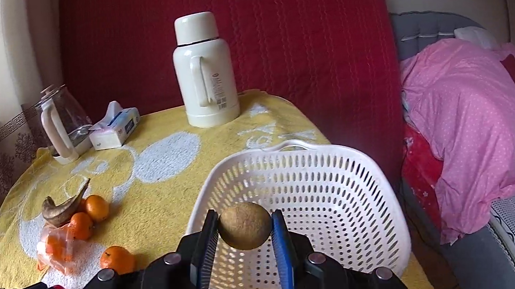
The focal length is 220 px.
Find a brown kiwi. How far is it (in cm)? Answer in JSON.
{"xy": [244, 223], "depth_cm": 11.2}
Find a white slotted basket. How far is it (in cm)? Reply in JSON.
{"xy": [332, 194], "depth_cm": 23.2}
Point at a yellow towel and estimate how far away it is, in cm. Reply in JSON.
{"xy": [157, 174], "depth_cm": 35.7}
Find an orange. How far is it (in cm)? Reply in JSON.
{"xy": [114, 258], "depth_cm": 19.1}
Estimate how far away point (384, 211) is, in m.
0.157
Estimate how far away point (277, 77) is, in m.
0.911
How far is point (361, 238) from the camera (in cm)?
18.1
